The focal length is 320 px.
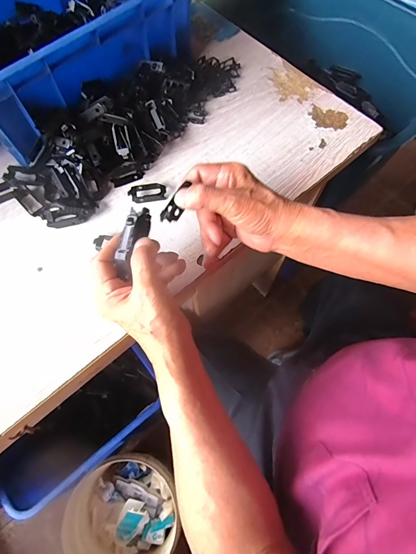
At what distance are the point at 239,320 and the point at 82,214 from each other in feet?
2.545

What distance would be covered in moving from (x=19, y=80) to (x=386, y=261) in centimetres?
44.5

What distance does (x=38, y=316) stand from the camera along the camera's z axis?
38.3 centimetres

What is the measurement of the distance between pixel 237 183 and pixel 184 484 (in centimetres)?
30.1

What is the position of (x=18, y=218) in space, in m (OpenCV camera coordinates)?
(-0.252, -0.078, 0.421)

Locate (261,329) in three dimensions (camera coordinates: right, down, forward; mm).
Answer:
(185, 182, 1100)

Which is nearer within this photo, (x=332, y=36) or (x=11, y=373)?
(x=11, y=373)

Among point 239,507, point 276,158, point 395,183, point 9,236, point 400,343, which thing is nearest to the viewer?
point 239,507

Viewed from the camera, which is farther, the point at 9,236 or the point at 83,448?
the point at 83,448

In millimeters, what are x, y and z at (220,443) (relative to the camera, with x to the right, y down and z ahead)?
(12, 161, 307)

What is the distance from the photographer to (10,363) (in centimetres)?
36.3

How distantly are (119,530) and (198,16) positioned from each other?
1.176 meters

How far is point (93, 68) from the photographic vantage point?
412 millimetres

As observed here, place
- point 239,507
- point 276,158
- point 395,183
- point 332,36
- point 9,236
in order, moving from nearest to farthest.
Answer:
point 239,507 < point 9,236 < point 276,158 < point 332,36 < point 395,183

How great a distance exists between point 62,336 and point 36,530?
0.955 m

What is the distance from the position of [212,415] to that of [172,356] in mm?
75

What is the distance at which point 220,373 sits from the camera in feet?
1.824

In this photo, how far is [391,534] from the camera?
7.81 inches

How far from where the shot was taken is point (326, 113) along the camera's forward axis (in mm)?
495

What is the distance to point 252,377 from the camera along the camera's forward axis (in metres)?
0.558

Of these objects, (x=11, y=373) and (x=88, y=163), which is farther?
(x=88, y=163)

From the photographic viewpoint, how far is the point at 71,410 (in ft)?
2.995

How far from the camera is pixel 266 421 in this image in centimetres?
45.4
